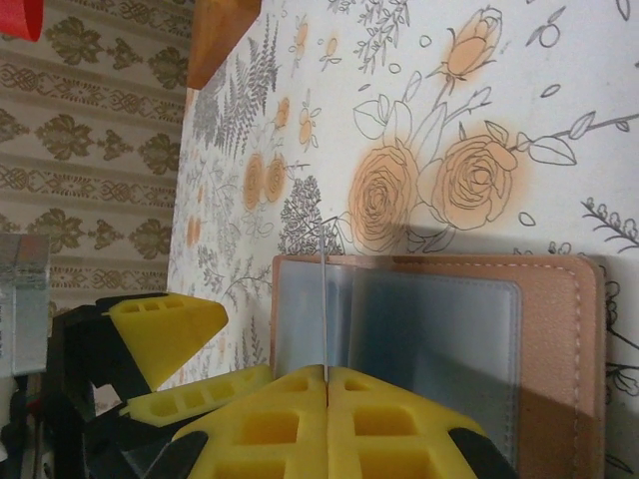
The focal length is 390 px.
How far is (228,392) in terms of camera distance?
0.530 ft

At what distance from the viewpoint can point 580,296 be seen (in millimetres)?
74

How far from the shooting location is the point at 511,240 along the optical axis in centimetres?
9.5

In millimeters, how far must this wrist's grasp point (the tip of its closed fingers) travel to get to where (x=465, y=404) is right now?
35

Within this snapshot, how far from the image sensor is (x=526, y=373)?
0.082 m

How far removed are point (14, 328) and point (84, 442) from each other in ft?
0.151

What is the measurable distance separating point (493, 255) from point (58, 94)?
0.676m

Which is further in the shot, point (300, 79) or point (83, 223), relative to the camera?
point (83, 223)

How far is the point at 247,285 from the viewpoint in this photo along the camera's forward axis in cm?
26.3

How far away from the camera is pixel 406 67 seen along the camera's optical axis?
135 mm

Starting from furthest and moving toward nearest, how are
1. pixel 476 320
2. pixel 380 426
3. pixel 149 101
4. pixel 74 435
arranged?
pixel 149 101 > pixel 74 435 > pixel 476 320 > pixel 380 426

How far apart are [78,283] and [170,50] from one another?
1.318 feet

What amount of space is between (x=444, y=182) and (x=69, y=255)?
632mm

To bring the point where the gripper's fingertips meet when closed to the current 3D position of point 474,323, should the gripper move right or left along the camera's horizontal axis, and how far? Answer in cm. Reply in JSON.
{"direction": "right", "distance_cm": 3.6}

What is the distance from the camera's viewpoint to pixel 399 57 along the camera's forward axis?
139 mm

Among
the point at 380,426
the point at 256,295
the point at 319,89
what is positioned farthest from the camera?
the point at 256,295

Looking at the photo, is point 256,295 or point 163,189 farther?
point 163,189

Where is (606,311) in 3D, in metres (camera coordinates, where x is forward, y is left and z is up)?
(0.076, -0.056, -0.014)

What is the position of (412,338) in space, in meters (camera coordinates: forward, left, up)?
(0.114, -0.027, -0.029)

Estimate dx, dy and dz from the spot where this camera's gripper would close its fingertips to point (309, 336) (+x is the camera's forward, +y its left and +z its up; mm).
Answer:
(68, 7, -5)

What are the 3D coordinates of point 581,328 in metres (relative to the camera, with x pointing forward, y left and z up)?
(0.074, -0.050, -0.017)

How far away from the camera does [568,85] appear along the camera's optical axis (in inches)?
3.37

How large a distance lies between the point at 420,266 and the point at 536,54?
2.41 inches

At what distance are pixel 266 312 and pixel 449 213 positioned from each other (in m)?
0.146

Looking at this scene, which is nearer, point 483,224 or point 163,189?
point 483,224

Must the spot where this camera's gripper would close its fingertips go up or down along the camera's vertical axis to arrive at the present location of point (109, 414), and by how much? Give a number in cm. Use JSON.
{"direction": "down", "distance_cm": 3.0}

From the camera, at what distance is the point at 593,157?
0.262 feet
